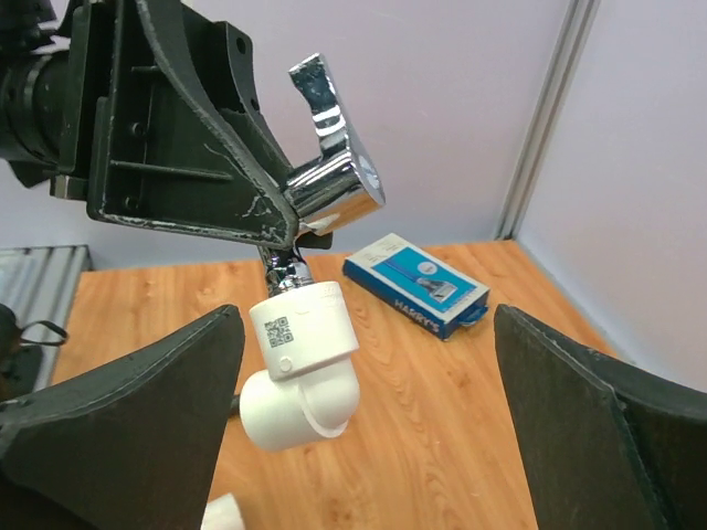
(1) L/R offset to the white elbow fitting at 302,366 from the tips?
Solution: left: 2.0 cm
